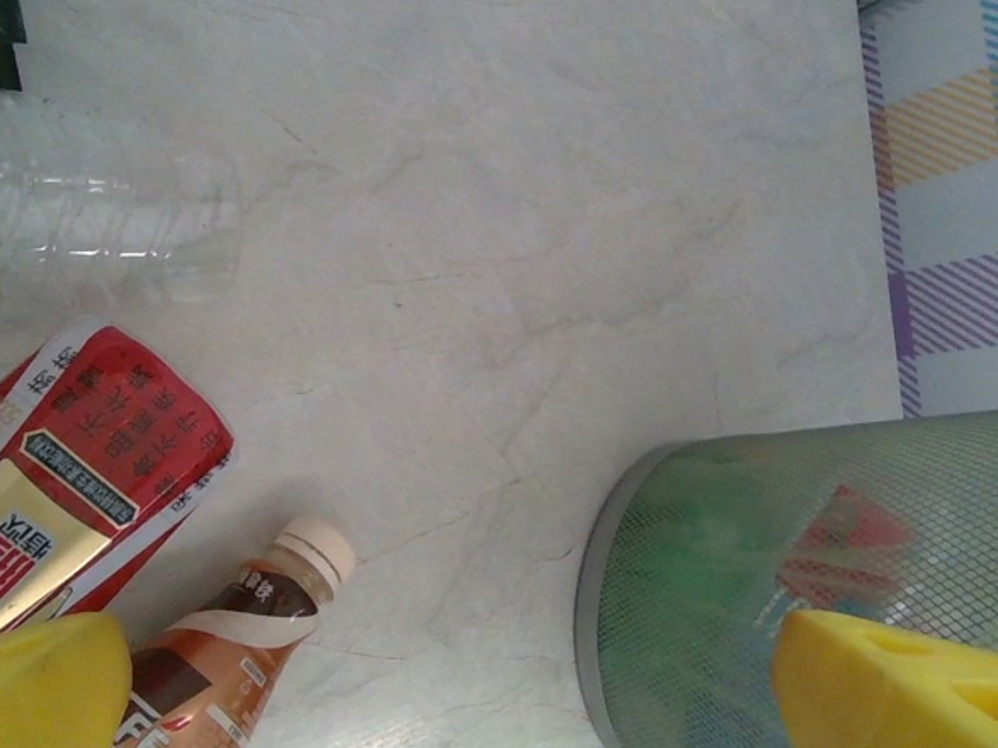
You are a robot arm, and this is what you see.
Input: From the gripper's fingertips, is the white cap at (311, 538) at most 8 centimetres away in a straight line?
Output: nope
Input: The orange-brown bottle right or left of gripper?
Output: left
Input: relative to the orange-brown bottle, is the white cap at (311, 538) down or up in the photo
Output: up
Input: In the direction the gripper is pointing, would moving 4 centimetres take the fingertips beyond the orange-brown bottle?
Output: nope
